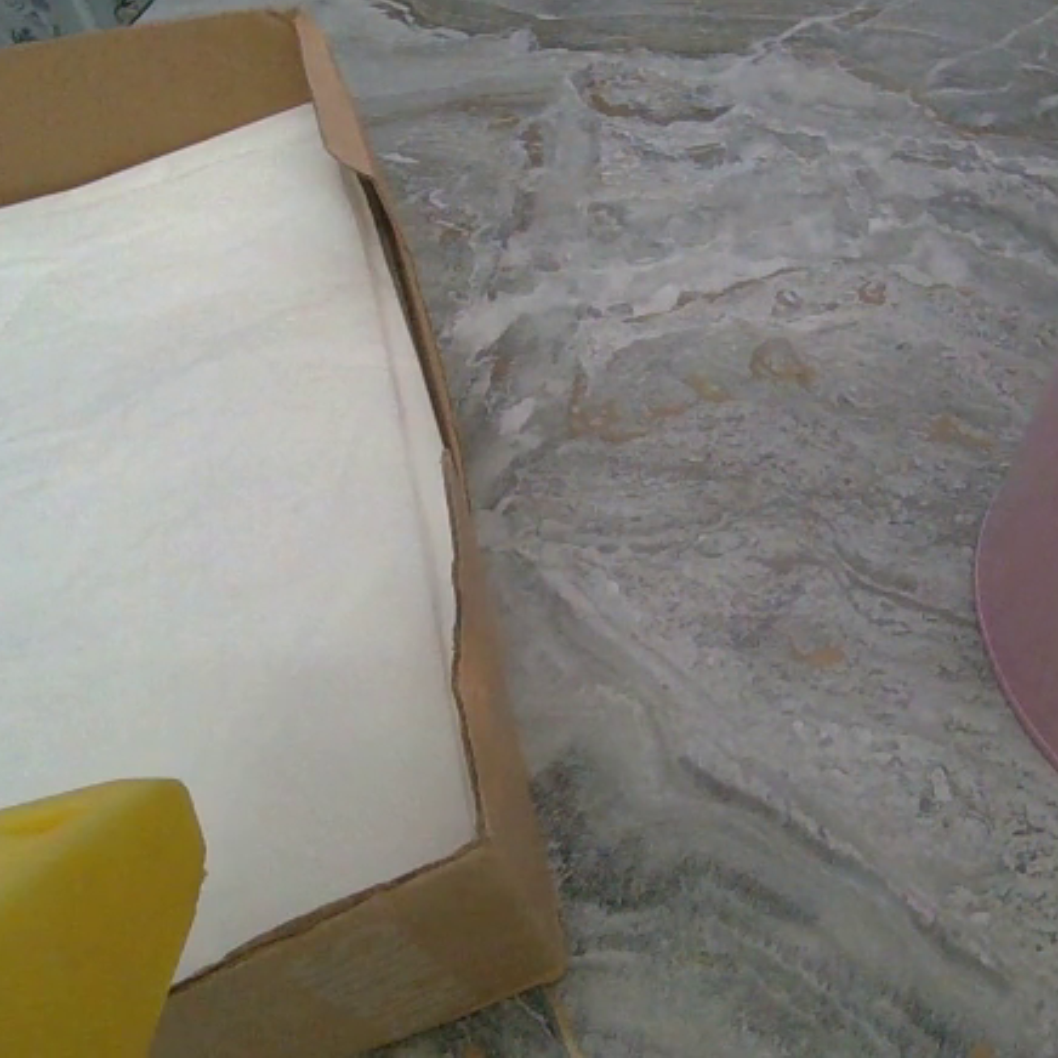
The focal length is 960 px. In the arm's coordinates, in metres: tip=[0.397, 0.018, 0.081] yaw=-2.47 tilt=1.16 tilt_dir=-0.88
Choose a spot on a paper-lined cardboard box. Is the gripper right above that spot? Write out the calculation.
Paper-lined cardboard box: pixel (115, 549)
Spot straight below the gripper: (685, 989)
Error right in the image ≈ -0.100 m
Error up in the image ≈ 0.064 m
Image right, in the arm's axes = (cos(yaw), sin(yaw)) = (cos(-2.47), sin(-2.47)) = (-0.783, -0.622)
Image up, in the arm's axes = (-sin(yaw), cos(yaw)) = (0.622, -0.783)
Move = error right × image right + error up × image up = -0.100 × (-0.783, -0.622) + 0.064 × (0.622, -0.783) = (0.118, 0.012) m
Target = tip + move = (0.397, 0.018) + (0.118, 0.012) = (0.515, 0.030) m
Length of the move = √(0.118² + 0.012²) = 0.119 m
Lined up (within 0.02 m)? 0.119 ≥ 0.02, so no
